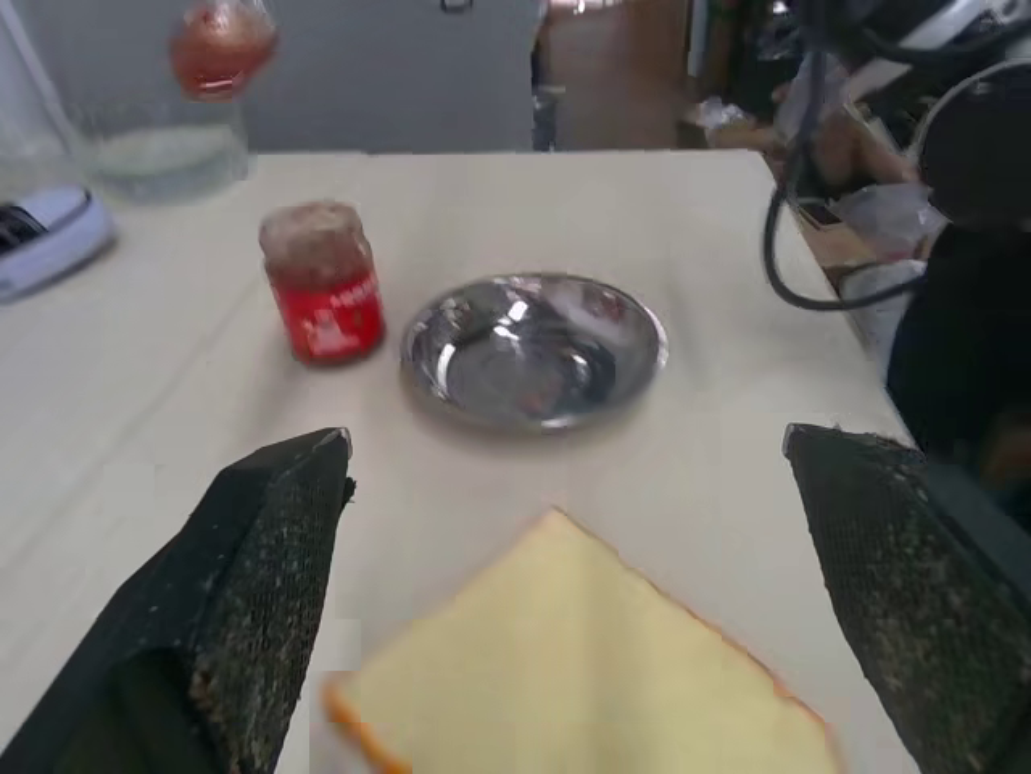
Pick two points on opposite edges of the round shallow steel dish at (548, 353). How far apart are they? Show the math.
True size ≈ 13.5 cm
Edge pixels: (401, 353), (666, 353)
Size in the image = 666 - 401 = 265 px
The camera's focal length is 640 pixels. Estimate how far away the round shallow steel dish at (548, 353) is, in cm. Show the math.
Distance = focal length * true size / size in the image = 640 * 13.5 / 265 = 32.6 cm
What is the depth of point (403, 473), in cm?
29.6
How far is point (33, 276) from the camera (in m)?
0.45
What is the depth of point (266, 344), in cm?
38.6
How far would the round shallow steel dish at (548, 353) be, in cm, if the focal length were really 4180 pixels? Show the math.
Distance = focal length * true size / size in the image = 4180 * 13.5 / 265 = 212.9 cm
